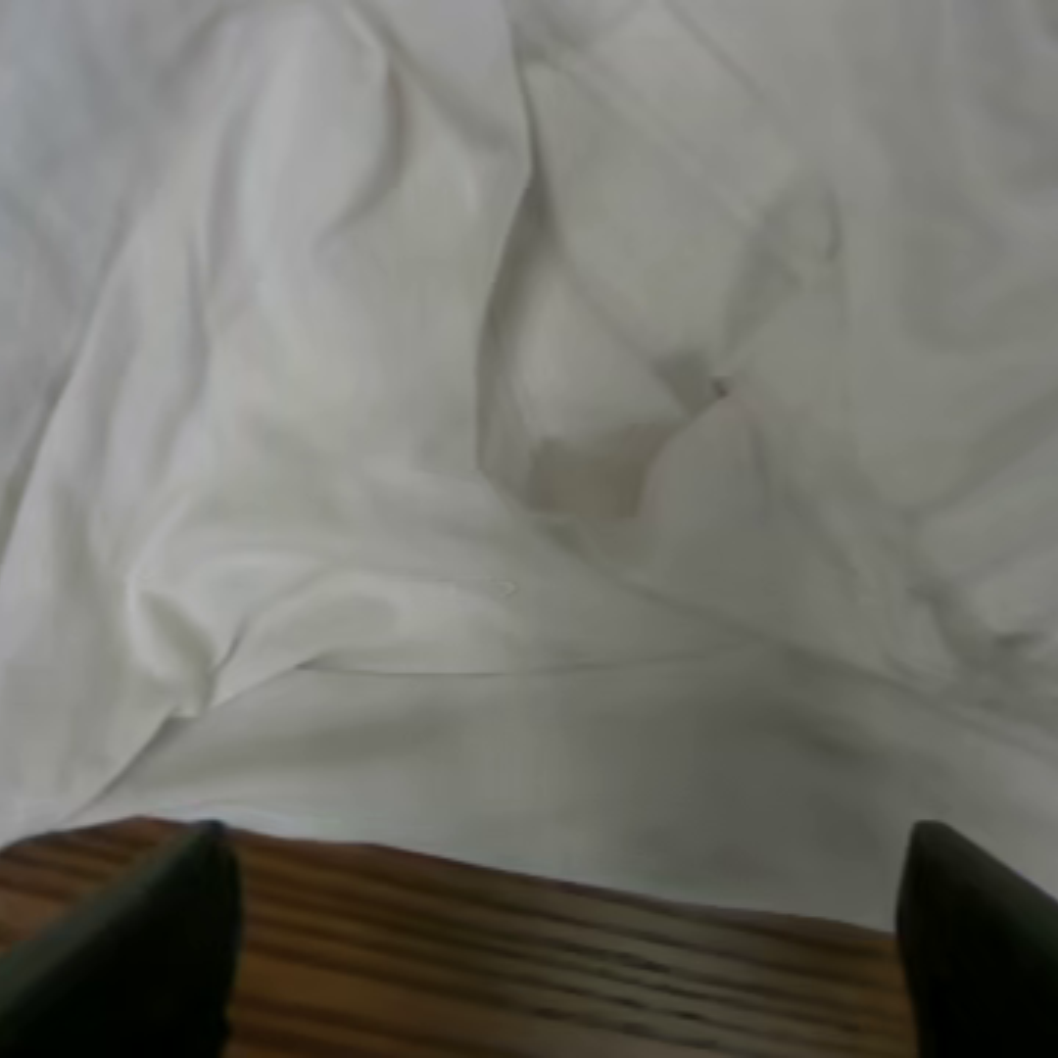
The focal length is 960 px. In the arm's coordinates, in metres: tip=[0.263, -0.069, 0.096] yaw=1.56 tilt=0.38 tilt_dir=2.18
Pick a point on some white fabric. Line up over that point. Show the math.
White fabric: at (624, 442)
Going straight down, the gripper lands at: (409, 572)
Gap right in the picture ~ 0.047 m
Gap up in the picture ~ 0.026 m
Picture right, in the arm's axes = (cos(yaw), sin(yaw)) = (cos(1.56), sin(1.56)) = (0.011, 1.000)
Picture up, in the arm's axes = (-sin(yaw), cos(yaw)) = (-1.000, 0.011)
Move = gap right * picture right + gap up * picture up = 0.047 * (0.011, 1.000) + 0.026 * (-1.000, 0.011) = (-0.025, 0.047) m
Target = tip + move = (0.263, -0.069) + (-0.025, 0.047) = (0.238, -0.022) m
Length of the move = sqrt((-0.025)**2 + 0.047**2) = 0.053 m
Lined up before moving (within 0.02 m)? 0.053 >= 0.02, so no
